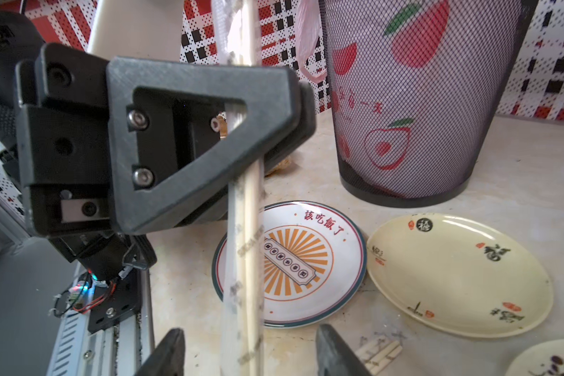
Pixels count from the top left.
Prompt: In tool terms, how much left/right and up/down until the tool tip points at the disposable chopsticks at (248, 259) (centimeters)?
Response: left by 0.0; up by 3.6

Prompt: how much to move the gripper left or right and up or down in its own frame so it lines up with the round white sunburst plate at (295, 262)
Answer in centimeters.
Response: right by 6.3; down by 11.4

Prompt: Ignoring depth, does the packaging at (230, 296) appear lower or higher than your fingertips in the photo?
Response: higher

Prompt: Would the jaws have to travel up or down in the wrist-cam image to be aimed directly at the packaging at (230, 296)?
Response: up

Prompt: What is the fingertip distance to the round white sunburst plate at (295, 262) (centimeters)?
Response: 23.6

